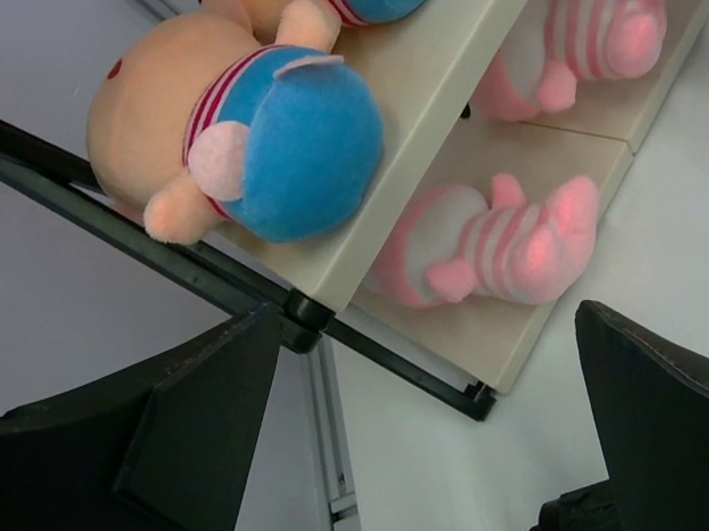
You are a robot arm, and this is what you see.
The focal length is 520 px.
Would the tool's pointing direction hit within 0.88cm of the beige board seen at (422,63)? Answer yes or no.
No.
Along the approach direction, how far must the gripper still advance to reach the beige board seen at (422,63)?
Approx. 16.9cm.
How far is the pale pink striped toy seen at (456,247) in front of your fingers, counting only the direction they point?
Approx. 17.0cm.
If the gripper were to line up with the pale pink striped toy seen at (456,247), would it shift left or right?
Right.
